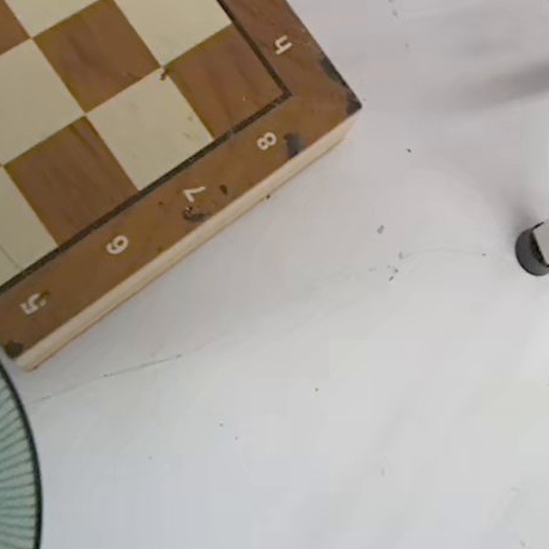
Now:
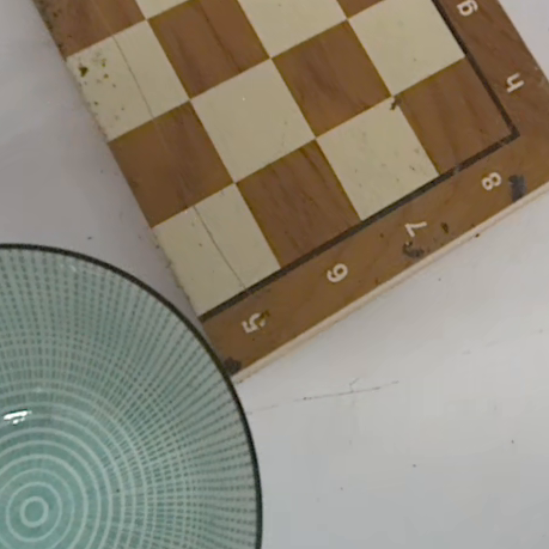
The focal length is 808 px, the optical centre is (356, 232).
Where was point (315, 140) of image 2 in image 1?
[84, 116]
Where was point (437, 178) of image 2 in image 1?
[212, 143]
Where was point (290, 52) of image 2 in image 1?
[51, 30]
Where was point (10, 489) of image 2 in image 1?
out of view
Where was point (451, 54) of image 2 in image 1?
[218, 21]
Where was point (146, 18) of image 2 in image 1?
out of view
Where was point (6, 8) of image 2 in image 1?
out of view
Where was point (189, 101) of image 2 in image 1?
out of view
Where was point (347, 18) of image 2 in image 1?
out of view
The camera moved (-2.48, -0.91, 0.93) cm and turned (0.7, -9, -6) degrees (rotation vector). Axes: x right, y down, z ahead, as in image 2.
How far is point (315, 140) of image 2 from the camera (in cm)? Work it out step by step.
In image 1: (84, 116)
Lens distortion: small, but non-square pixels can throw off triangulation
Depth ≈ 22.5 cm
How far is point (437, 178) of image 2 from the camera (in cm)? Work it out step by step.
In image 1: (212, 143)
Lens distortion: small, but non-square pixels can throw off triangulation
Depth ≈ 22.7 cm
